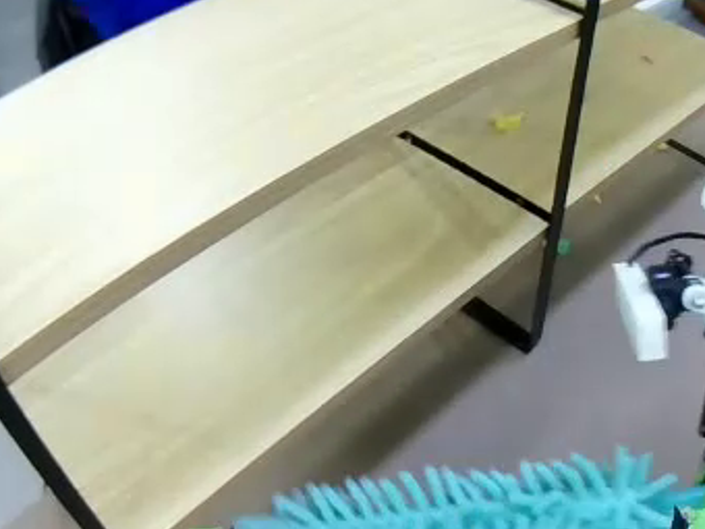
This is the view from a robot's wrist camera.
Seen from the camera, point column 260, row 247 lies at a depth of 58.1 cm.
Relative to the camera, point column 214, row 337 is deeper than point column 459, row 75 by 11.2 cm.
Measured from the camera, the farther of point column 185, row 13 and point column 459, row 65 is point column 185, row 13.
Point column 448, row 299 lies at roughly 52.8 cm from the camera.
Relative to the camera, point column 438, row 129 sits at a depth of 67.6 cm.
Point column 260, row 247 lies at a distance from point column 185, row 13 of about 19.0 cm.
